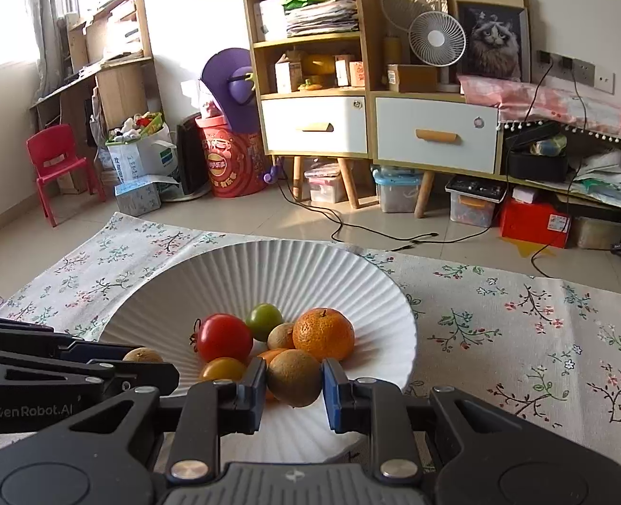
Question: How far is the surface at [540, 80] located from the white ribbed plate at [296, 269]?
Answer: Approx. 114.7 cm

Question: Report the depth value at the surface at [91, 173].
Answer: Approx. 166.0 cm

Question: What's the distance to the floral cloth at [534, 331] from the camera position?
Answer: Approx. 23.0 cm

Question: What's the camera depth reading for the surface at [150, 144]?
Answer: Approx. 143.2 cm

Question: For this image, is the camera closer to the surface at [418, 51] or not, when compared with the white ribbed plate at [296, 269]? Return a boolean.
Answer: False

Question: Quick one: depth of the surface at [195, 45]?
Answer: Approx. 138.3 cm

